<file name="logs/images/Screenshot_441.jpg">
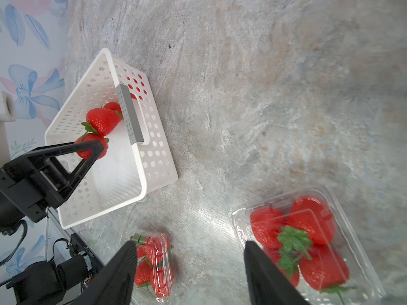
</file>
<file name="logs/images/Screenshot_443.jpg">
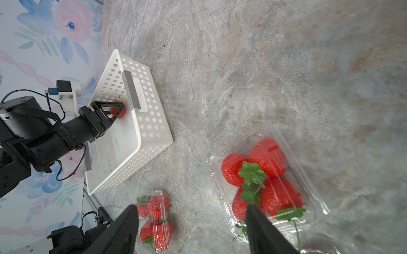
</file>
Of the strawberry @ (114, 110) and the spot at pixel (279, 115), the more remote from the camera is the strawberry @ (114, 110).
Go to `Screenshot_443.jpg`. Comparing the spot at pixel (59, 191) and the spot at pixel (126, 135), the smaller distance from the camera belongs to the spot at pixel (126, 135).
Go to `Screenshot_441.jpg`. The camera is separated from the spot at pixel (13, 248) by 52.8 centimetres.
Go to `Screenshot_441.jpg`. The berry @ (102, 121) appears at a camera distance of 24.0 centimetres.
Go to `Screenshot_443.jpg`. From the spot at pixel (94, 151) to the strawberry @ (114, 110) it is 13.1 centimetres.
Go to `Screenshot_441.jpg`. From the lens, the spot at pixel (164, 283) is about 26.5 centimetres away.
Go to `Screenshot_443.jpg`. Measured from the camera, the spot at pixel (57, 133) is 29.9 centimetres away.
